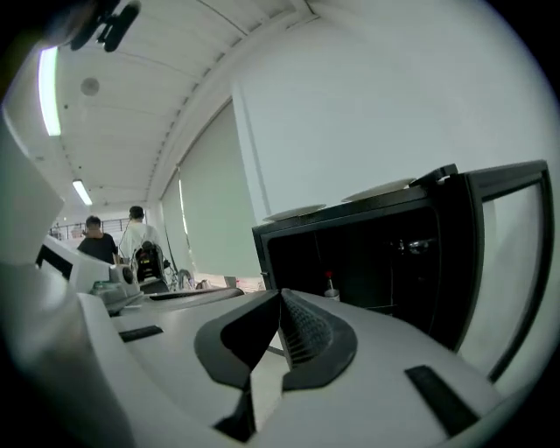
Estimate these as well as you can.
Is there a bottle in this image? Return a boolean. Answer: true
